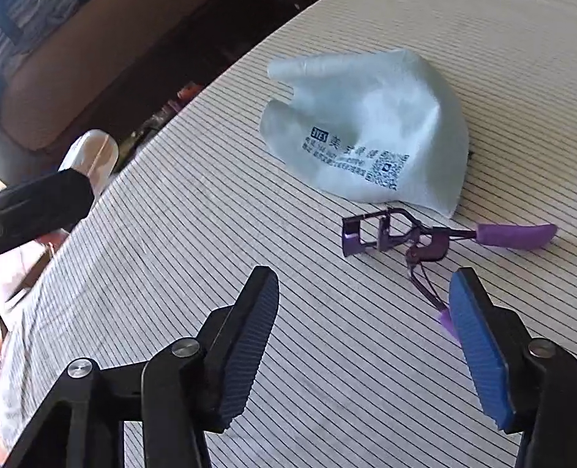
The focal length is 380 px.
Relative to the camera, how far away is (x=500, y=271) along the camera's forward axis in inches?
6.18

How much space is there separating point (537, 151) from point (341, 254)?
0.404 ft

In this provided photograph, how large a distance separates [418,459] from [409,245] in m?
0.102

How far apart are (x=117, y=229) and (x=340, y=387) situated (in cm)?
19.6

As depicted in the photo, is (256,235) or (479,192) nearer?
(479,192)

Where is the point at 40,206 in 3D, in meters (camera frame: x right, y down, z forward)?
(-0.086, -0.006, 0.110)

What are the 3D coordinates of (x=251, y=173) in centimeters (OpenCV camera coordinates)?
(-2.4, -3.8, 24.0)

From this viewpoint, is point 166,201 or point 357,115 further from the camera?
point 166,201

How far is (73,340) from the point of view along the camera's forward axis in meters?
0.237

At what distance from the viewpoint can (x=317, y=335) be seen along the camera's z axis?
17.9cm

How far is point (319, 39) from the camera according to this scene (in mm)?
284

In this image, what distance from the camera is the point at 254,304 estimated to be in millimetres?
100

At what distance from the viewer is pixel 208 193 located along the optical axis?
247mm

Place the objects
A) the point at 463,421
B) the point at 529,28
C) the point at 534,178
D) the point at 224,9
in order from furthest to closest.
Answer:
the point at 224,9 → the point at 529,28 → the point at 534,178 → the point at 463,421

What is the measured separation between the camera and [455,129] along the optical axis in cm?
16.3

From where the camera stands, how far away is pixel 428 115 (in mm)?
172

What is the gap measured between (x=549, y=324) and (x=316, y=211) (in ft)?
0.442
